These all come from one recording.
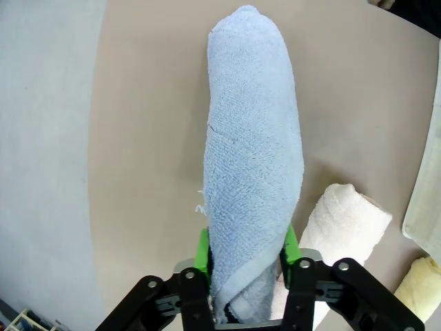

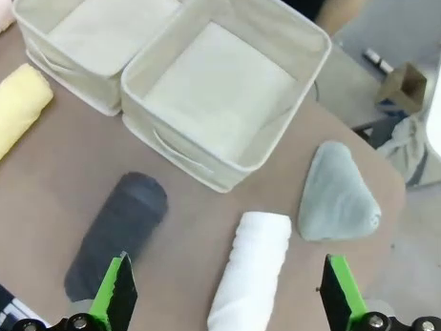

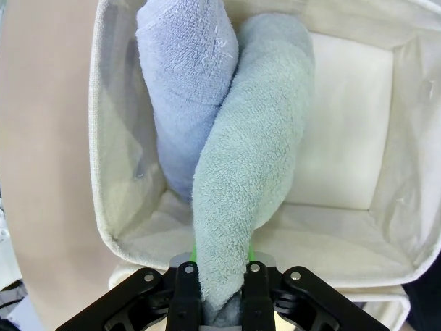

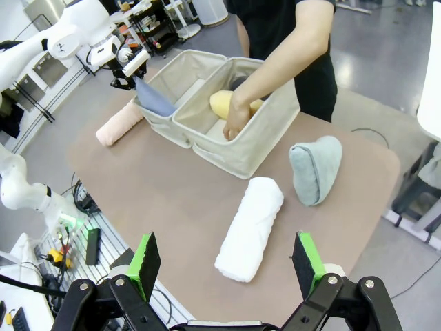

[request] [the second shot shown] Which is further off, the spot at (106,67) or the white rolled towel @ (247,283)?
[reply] spot at (106,67)
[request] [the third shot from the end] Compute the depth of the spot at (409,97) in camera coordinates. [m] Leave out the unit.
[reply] 1.620
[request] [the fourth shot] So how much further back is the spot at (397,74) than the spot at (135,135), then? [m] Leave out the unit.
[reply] 0.797
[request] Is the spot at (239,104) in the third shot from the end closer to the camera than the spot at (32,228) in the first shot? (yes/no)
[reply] Yes.
